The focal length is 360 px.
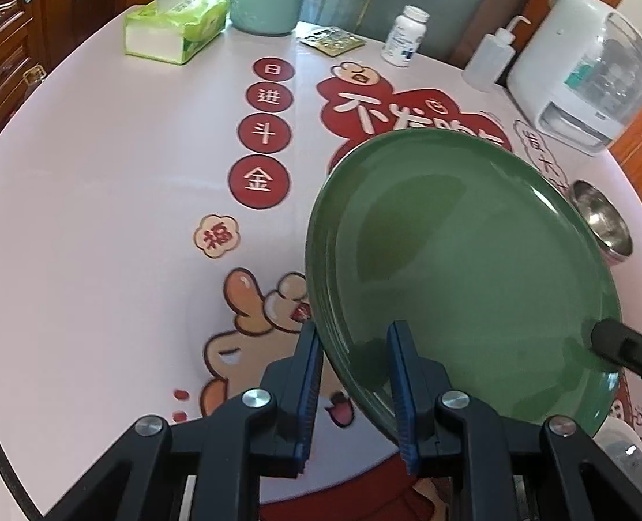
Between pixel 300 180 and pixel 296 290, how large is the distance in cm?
11.0

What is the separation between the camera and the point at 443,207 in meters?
0.164

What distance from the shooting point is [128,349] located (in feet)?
0.666

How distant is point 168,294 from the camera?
0.230m

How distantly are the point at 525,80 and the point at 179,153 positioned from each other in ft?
2.009

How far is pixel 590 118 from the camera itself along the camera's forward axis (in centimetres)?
47.3

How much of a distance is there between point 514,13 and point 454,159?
632 mm

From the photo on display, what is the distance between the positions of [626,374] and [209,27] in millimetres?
696

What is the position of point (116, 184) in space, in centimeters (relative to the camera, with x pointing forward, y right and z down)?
(26.2, -17.6, -6.2)

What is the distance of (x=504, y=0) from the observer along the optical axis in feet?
1.597

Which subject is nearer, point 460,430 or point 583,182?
point 460,430

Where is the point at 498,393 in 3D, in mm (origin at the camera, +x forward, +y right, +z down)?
(135, 77, 60)

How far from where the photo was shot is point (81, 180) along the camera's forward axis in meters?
0.253

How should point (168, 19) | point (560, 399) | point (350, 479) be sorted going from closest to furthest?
point (560, 399), point (350, 479), point (168, 19)

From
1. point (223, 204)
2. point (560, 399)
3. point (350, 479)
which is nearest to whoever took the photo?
point (560, 399)

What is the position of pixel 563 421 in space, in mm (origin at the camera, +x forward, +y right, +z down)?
(62, 55, 39)

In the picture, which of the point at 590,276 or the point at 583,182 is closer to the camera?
the point at 590,276

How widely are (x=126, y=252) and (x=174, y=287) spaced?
0.162 ft

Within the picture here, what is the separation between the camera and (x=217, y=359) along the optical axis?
217 millimetres

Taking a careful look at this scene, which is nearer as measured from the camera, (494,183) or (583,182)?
(494,183)

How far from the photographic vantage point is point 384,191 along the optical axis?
0.503 feet

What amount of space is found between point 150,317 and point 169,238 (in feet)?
0.209

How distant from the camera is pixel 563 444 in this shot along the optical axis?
56mm
